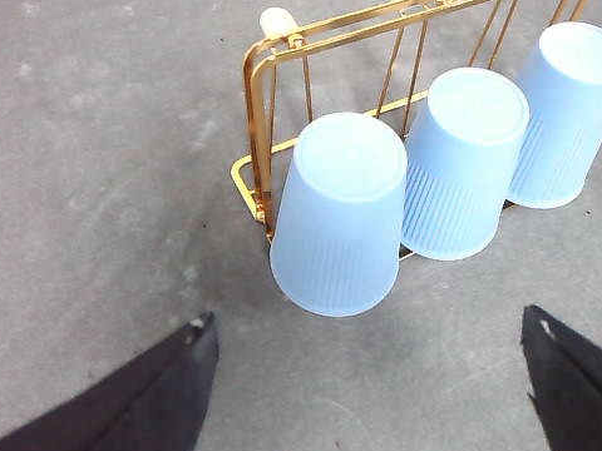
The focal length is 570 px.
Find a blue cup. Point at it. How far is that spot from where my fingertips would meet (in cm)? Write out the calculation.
Where the fingertips would meet: pixel (376, 326), depth ~ 12.3 cm
Blue cup: pixel (572, 77), depth ~ 33.1 cm
Ahead = object depth - fingertip depth = 33.1 - 12.3 = 20.8 cm
Right of the fingertips ~ 11.5 cm
Down from the fingertips ~ -9.5 cm
Total distance = sqrt(ahead**2 + right**2 + down**2) = sqrt(20.8**2 + 11.5**2 + (-9.5)**2) = 25.6 cm
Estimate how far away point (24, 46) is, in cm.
47.7
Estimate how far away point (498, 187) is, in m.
0.328
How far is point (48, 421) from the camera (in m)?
0.081
